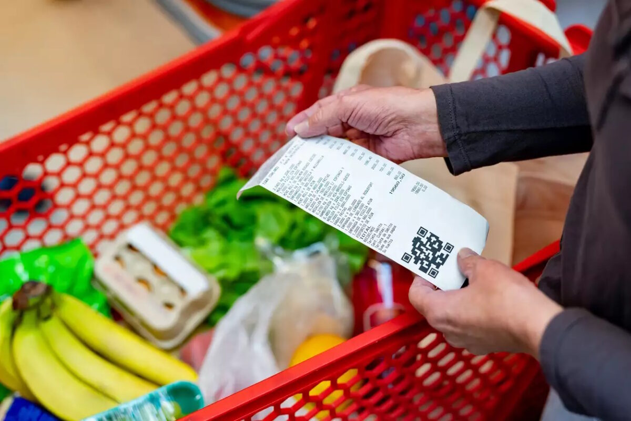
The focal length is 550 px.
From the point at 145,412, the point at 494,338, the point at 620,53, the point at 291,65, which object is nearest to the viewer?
the point at 620,53

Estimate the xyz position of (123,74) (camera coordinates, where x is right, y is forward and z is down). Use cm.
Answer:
(-43, 124, -31)

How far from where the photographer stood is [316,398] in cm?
49

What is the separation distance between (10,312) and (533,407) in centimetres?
68

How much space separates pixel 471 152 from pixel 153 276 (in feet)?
1.57

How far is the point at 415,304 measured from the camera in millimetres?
469

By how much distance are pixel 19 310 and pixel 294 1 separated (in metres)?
0.52

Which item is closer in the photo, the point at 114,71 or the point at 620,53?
the point at 620,53

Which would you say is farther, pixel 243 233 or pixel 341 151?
pixel 243 233

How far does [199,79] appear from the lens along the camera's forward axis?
735 mm

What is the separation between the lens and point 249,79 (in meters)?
0.80

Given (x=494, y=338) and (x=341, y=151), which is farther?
(x=341, y=151)

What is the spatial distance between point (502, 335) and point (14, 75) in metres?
1.23

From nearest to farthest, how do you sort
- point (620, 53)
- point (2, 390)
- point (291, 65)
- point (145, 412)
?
1. point (620, 53)
2. point (145, 412)
3. point (2, 390)
4. point (291, 65)

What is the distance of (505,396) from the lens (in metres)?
0.66

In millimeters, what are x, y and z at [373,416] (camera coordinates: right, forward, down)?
(67, 635, 240)

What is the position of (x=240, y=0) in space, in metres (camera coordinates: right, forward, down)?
(-0.17, 1.21, -0.47)

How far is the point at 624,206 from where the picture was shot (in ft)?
1.02

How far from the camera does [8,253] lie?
0.85m

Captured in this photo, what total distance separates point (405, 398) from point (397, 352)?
0.06 meters

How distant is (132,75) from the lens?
4.04ft

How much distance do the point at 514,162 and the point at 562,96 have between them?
0.85 ft

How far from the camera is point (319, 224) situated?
87cm
